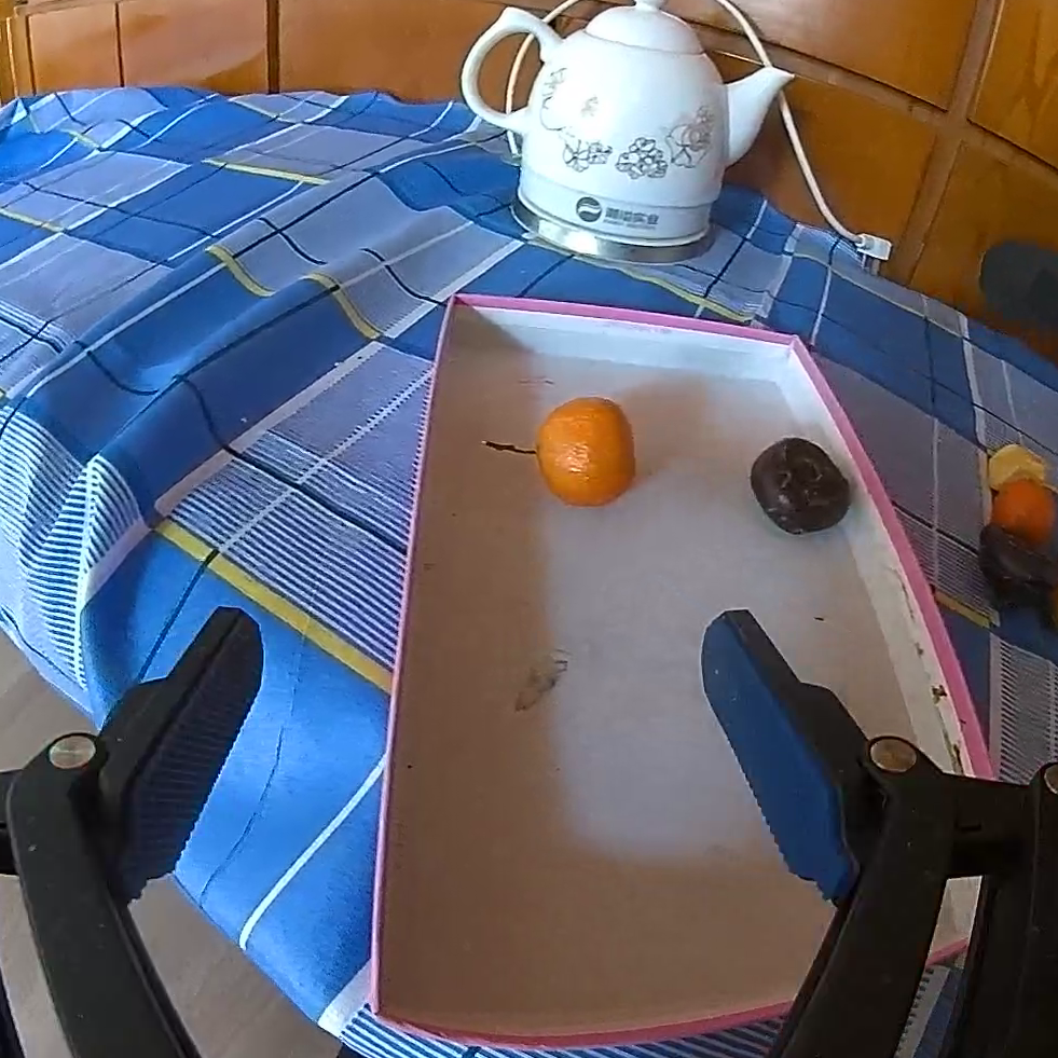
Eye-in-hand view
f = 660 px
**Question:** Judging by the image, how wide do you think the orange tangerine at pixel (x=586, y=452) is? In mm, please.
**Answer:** about 37 mm

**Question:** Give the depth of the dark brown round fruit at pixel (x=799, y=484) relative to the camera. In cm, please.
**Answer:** about 24.8 cm

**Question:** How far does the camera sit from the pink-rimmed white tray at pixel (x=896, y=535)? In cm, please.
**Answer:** about 22.6 cm

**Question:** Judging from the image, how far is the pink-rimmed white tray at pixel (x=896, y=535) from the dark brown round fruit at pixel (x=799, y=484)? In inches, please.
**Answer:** about 1.9 in

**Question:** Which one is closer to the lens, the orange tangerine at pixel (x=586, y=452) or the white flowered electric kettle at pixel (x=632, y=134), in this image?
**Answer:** the orange tangerine

